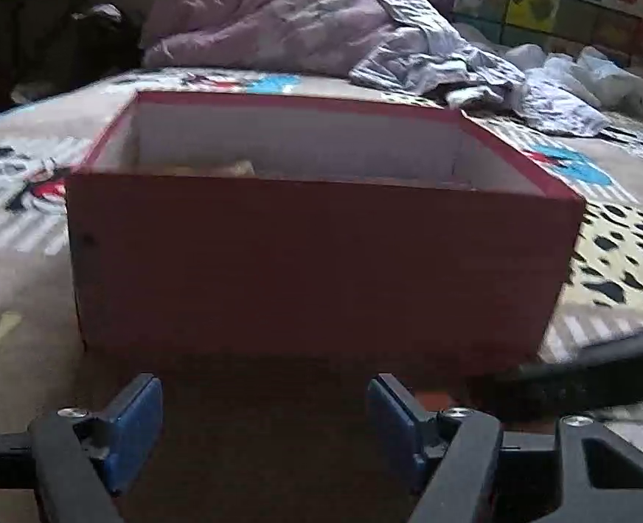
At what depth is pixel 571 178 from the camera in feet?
2.283

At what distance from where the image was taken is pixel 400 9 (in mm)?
1224

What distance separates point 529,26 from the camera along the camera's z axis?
1.646 metres

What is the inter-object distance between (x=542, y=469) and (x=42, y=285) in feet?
1.093

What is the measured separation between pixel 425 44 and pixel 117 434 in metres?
1.227

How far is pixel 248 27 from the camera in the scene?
3.742 feet

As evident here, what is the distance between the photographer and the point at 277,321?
28.8 centimetres

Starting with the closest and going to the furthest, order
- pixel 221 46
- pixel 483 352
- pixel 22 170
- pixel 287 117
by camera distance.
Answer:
pixel 483 352
pixel 287 117
pixel 22 170
pixel 221 46

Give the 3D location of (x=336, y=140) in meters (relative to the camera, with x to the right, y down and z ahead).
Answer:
(0.013, -0.100, 0.451)

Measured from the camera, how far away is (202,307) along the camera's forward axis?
0.278 m

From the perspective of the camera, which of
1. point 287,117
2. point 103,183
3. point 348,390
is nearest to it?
point 103,183

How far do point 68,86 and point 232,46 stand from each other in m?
0.691

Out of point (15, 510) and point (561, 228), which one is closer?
point (15, 510)

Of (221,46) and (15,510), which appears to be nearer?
(15,510)

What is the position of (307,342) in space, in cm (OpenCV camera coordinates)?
(-0.8, 4.4, 29.8)

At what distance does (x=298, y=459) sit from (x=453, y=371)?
0.378 feet

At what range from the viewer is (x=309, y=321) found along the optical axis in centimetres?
29.1

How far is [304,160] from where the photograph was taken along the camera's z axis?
1.488ft

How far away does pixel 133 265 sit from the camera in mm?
263

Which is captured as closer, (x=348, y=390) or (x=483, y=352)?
(x=348, y=390)

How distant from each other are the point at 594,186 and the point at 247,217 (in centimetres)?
59.1

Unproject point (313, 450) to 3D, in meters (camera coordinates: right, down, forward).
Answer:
(-0.002, 0.088, 0.247)

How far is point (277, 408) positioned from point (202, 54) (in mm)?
1038
